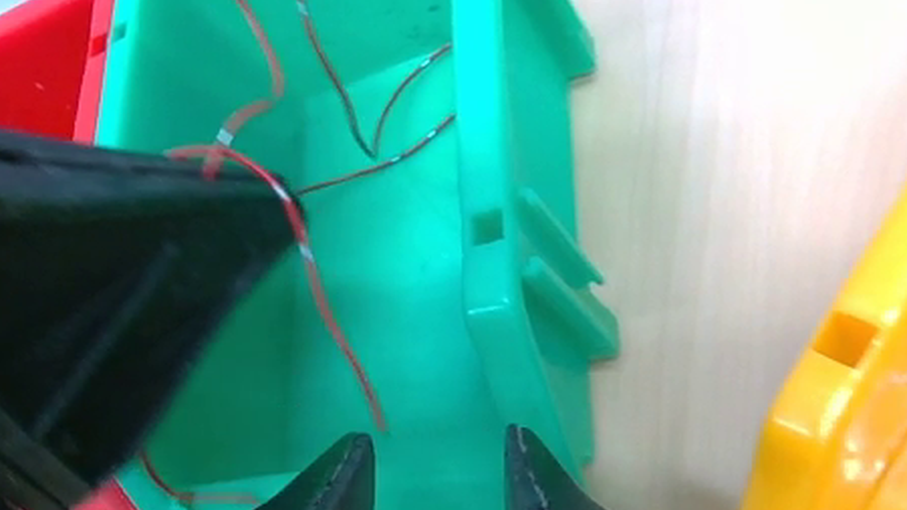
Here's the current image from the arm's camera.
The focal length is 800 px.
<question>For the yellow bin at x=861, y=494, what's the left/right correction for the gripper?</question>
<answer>Right: 9 cm</answer>
